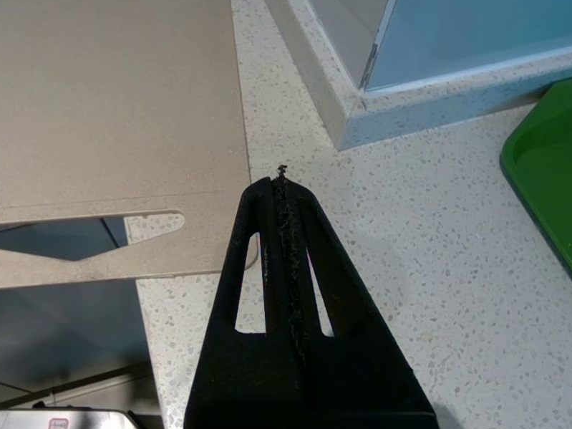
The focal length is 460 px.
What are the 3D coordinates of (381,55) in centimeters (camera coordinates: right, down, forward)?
(6.1, -10.4, 31.2)

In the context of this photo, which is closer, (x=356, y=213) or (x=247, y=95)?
(x=356, y=213)

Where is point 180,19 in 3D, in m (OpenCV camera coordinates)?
(-0.099, -0.180, 0.419)

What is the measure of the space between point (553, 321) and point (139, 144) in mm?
318

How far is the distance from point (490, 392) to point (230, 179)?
22.2cm

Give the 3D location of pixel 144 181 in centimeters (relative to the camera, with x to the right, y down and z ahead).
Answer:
(-10.9, -2.5, 34.7)

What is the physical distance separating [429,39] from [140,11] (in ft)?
0.87

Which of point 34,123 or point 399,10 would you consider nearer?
point 399,10

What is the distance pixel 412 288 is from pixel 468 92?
152mm

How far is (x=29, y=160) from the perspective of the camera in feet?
1.14

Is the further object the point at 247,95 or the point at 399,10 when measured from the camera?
the point at 247,95

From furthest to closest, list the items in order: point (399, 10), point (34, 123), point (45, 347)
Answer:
point (45, 347) → point (34, 123) → point (399, 10)

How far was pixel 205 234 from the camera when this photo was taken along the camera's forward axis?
1.083 feet

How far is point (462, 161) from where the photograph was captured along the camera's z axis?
1.234 ft

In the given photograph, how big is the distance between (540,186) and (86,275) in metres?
0.34

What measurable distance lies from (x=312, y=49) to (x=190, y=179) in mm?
137

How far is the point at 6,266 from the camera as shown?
0.30 meters

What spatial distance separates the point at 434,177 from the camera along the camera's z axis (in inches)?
14.50

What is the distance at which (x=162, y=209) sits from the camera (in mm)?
338

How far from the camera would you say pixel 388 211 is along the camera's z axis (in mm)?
353

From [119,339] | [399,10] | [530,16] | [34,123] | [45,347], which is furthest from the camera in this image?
[119,339]

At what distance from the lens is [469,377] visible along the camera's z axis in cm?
30.3

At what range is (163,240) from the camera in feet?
1.06
